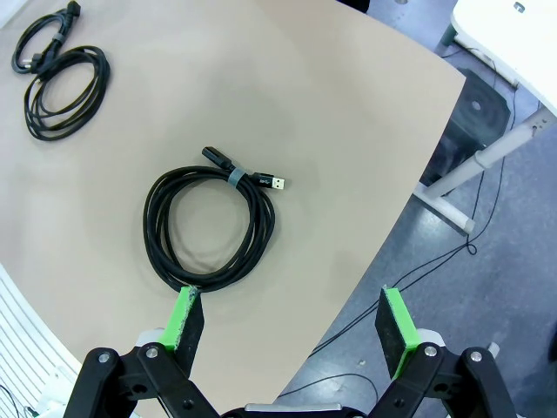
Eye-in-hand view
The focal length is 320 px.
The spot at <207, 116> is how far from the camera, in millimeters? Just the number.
350
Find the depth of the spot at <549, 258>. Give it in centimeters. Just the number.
114.3
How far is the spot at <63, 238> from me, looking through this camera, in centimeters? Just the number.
32.8
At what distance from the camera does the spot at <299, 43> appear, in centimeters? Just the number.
36.7
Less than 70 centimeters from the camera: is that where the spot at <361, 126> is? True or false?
True.
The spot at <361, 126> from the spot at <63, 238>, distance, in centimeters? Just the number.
38.8
